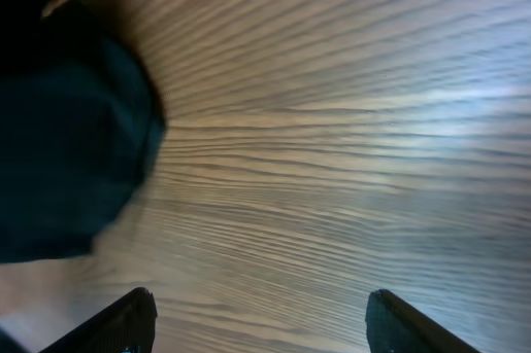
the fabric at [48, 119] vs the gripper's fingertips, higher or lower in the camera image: Higher.
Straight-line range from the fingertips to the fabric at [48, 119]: 252 millimeters.
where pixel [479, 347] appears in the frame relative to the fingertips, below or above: Below.
